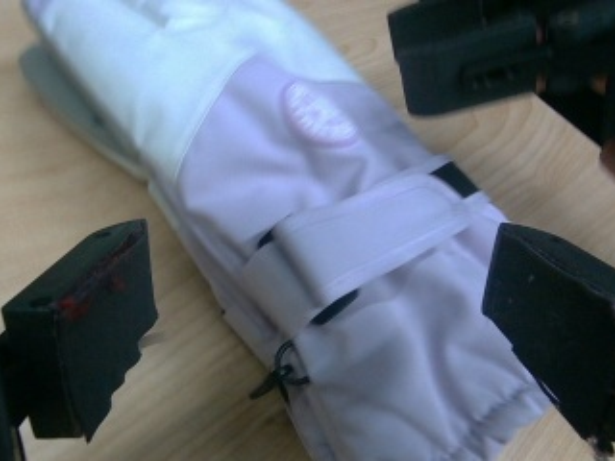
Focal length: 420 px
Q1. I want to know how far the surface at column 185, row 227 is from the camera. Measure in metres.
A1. 0.144 metres

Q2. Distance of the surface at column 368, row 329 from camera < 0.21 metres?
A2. yes

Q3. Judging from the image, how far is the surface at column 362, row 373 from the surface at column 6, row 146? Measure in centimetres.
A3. 18.5 centimetres

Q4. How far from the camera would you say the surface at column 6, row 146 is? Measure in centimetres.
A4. 18.3 centimetres

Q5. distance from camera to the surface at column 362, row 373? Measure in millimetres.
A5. 115 millimetres

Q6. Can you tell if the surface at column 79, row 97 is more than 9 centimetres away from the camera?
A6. yes

